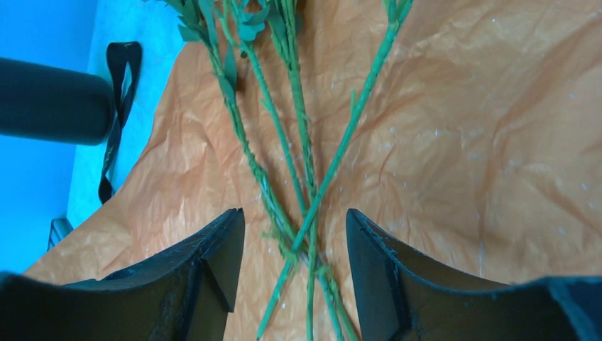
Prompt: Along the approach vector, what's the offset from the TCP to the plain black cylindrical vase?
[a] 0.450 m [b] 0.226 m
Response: b

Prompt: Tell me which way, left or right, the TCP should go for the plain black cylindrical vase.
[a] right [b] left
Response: b

